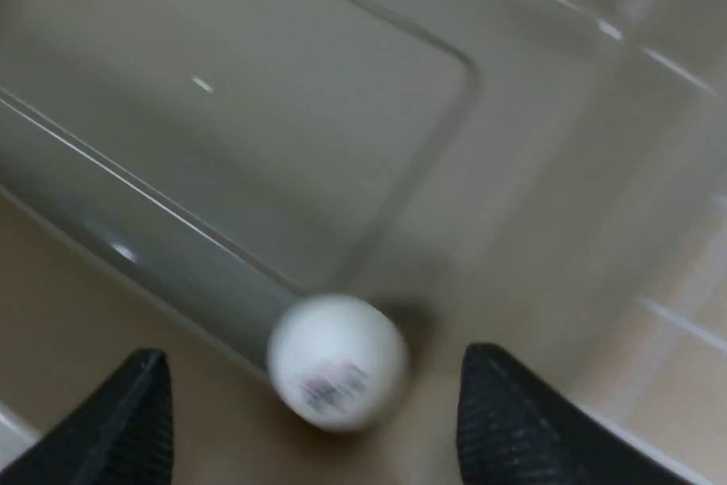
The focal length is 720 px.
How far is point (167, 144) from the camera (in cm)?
26.9
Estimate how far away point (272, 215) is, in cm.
25.6
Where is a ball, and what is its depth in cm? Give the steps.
Position in the image: (338, 348)
Edges: (282, 317), (390, 404)
Apparent span = √((390 − 282)² + (404 − 317)²) = 139 px
Actual span ≈ 4.3 cm
Depth = focal length × actual span / apparent span = 720 × 4.3 / 139 = 22.3 cm
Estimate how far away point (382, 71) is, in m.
0.255
